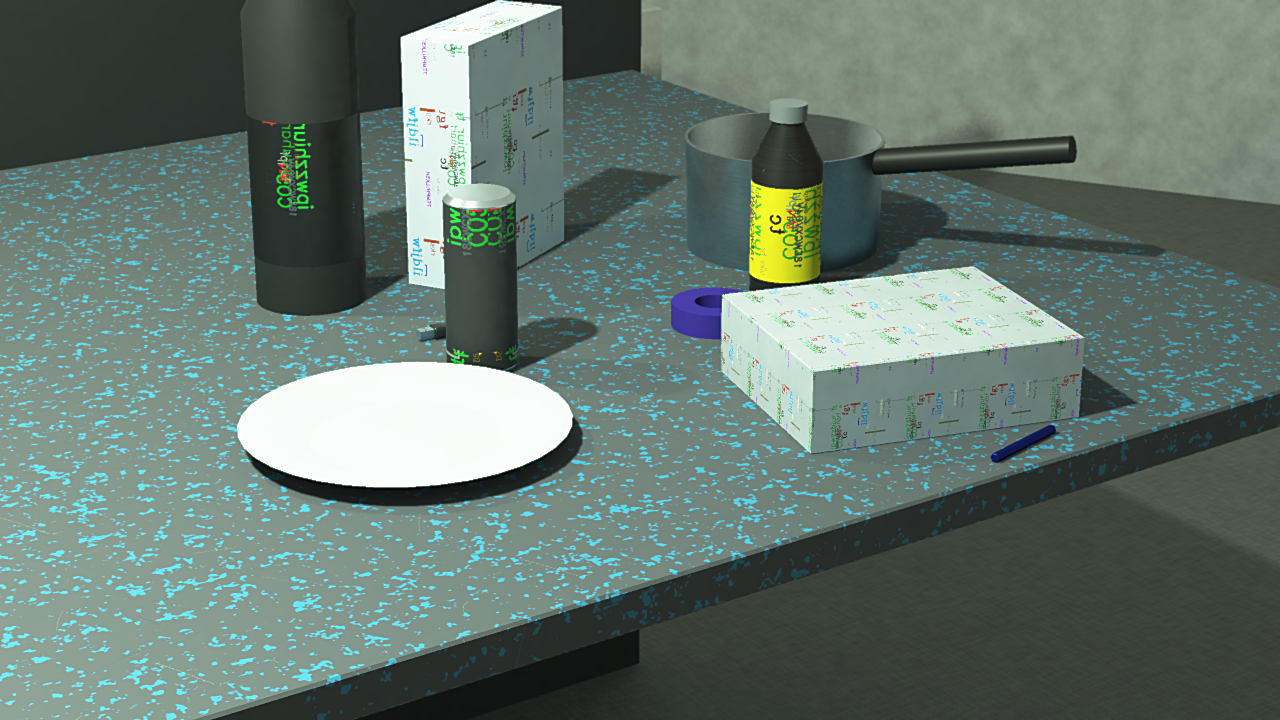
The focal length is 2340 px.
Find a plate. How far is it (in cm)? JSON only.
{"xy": [404, 424], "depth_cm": 161.8}
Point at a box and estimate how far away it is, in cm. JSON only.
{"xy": [899, 358], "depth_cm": 158.1}
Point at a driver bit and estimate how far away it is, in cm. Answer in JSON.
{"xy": [1023, 443], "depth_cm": 158.6}
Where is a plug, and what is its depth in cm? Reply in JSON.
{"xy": [432, 331], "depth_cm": 178.7}
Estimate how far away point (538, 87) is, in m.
1.94
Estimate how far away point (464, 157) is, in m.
1.85
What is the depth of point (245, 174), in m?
2.22
